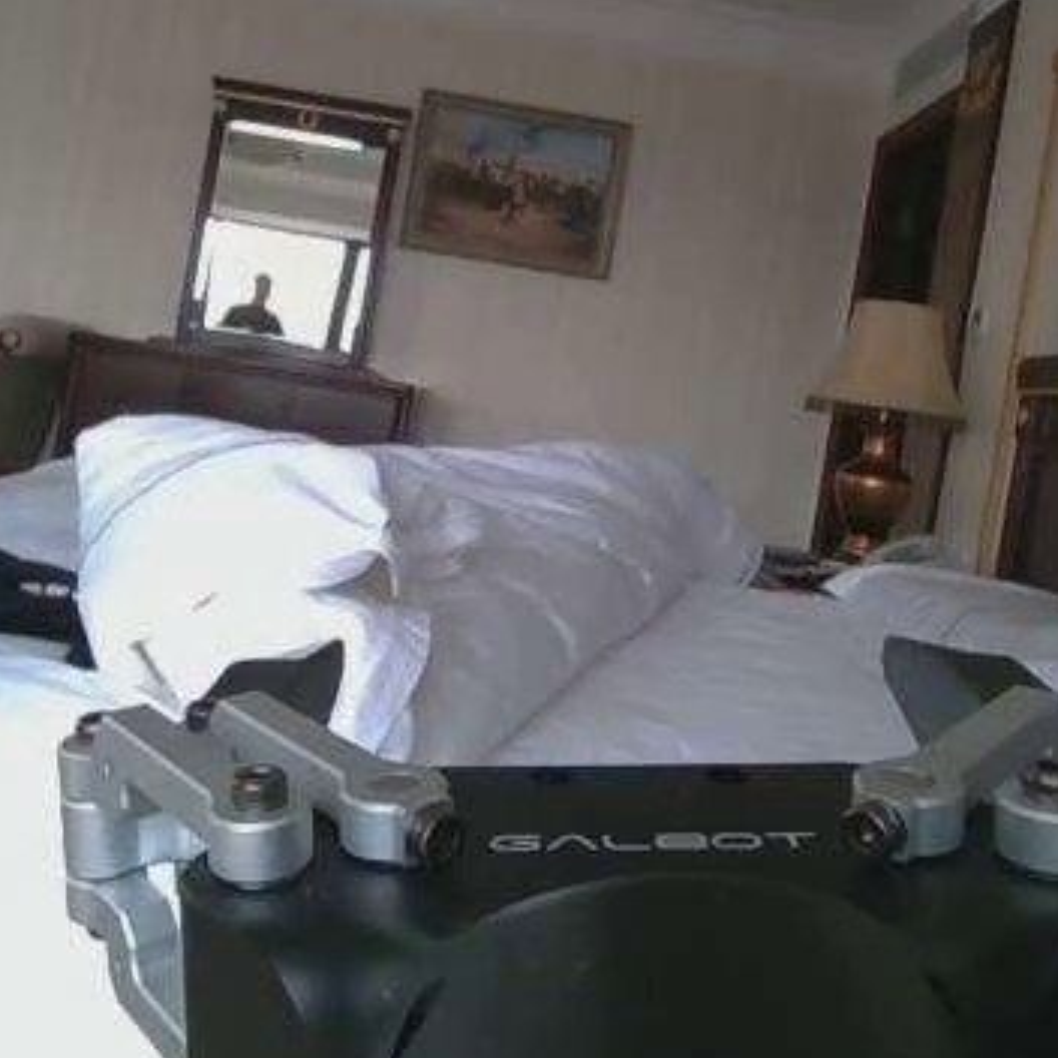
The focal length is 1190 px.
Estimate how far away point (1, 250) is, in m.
4.399
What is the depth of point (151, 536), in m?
0.969
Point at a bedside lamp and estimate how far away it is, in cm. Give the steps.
Location: (891, 368)
Edges: (865, 300), (905, 507)
Span in the image = sqrt((905 - 865)**2 + (507 - 300)**2) = 211 px
True span ~ 56.8 cm
Distance from the camera = focal length * true span / span in the image = 1190 * 56.8 / 211 = 320.3 cm
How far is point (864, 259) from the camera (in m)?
4.447
